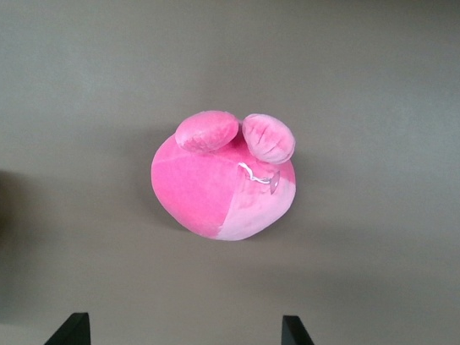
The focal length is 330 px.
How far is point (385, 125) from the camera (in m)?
0.47
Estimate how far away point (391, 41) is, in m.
0.45
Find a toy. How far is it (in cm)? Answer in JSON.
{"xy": [222, 175], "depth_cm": 34.8}
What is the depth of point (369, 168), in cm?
48.6
